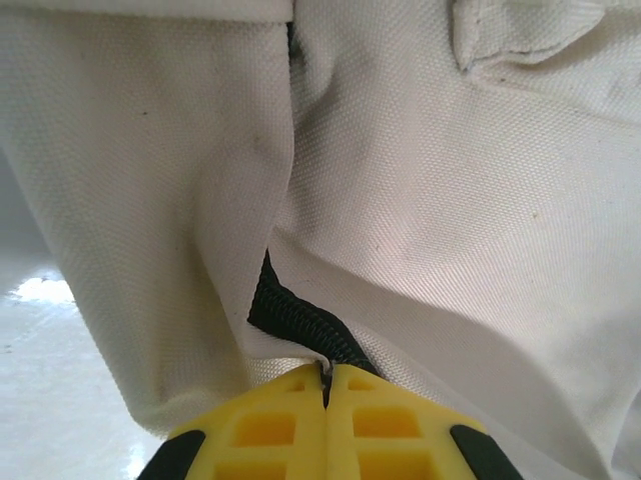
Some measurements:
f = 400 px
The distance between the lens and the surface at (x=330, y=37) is 7.8 centimetres.
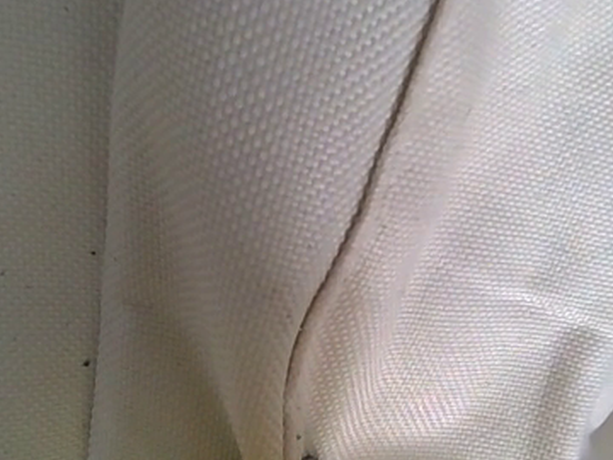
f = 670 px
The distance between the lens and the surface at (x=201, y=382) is 8.7 centimetres.
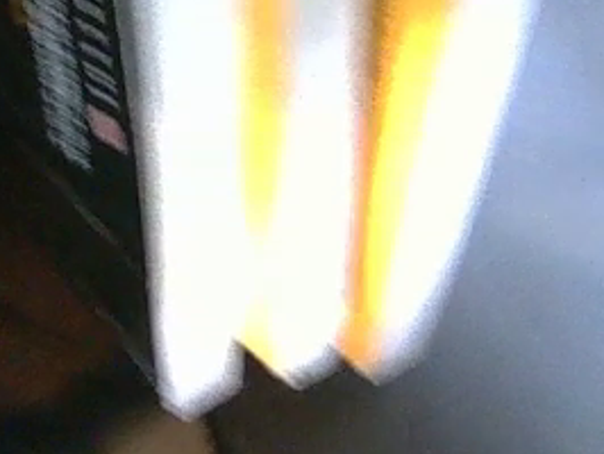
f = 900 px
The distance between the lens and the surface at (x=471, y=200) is 16.7 centimetres.
